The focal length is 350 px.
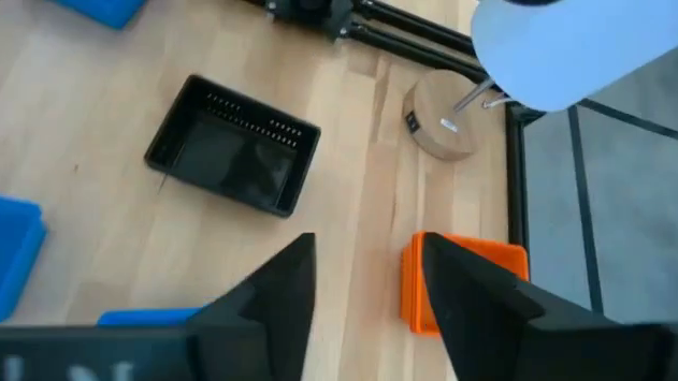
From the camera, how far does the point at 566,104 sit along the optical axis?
37.4 cm

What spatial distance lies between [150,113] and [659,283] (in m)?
2.225

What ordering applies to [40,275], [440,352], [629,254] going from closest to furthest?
[40,275] < [440,352] < [629,254]

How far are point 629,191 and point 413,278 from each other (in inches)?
77.07

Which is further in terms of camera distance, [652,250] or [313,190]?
[652,250]

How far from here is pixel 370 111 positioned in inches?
20.45

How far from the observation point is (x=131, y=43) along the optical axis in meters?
0.433

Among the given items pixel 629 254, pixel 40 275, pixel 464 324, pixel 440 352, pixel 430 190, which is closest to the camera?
pixel 464 324

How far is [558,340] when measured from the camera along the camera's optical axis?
5.2cm

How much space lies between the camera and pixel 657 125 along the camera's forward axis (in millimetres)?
1983

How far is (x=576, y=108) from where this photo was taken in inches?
71.65

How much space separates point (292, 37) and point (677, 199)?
7.736ft

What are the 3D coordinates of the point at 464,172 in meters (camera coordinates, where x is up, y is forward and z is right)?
(0.029, 0.543, 0.198)

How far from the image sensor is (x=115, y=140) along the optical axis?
1.299ft

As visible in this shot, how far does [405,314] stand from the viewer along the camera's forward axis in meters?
0.419

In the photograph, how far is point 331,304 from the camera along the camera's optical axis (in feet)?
1.385

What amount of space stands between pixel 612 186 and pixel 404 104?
1774 millimetres

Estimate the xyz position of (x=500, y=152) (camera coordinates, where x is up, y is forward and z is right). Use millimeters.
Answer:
(63, 576, 270)

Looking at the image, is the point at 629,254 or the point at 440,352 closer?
the point at 440,352

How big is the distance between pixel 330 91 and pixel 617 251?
1.793 m

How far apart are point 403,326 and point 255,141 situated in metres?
0.305

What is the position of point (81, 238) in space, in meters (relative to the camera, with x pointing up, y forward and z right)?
(-0.050, 0.358, -0.268)

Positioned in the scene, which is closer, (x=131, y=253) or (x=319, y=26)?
(x=131, y=253)
